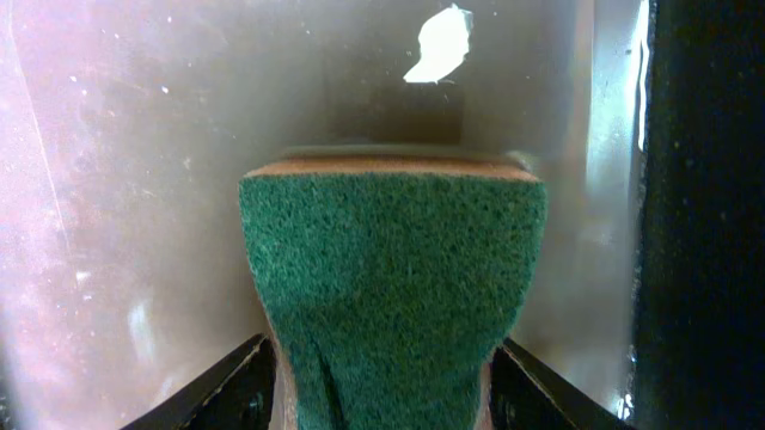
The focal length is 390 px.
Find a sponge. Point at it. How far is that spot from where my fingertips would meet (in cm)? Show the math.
Where the fingertips would meet: at (378, 355), depth ≈ 9.5 cm
Sponge: at (395, 263), depth ≈ 6.9 cm
Ahead = object depth - fingertip depth = 6.9 - 9.5 = -2.6 cm
Right of the fingertips ≈ 0.3 cm
Down from the fingertips ≈ -2.6 cm
Straight-line distance = √(ahead² + right² + down²) = √((-2.6)² + 0.3² + (-2.6)²) = 3.7 cm
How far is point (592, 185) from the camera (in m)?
0.091
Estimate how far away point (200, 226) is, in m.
0.097
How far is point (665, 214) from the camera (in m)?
0.087
